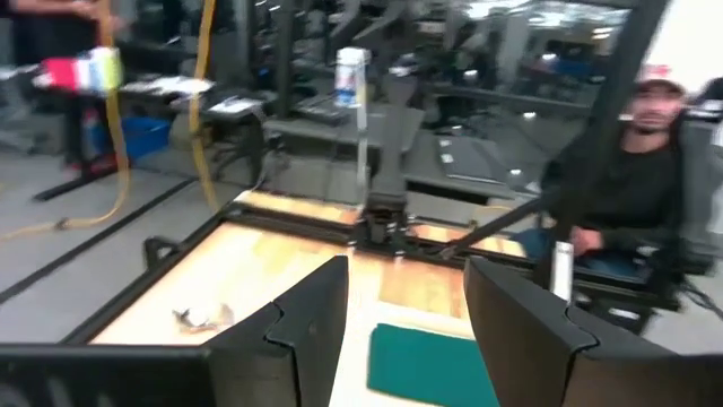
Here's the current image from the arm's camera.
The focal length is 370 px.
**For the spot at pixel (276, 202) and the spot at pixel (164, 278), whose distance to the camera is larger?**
the spot at pixel (276, 202)

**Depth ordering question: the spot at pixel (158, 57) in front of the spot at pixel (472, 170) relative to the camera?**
no

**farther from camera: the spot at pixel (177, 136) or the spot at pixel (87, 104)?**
the spot at pixel (177, 136)

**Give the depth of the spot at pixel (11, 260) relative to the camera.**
roughly 1.93 meters

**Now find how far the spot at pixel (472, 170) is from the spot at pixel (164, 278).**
roughly 0.91 meters

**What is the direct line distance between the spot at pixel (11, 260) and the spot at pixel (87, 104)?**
roughly 1.57 meters

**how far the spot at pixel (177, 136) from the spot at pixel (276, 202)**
roughly 3.08 meters

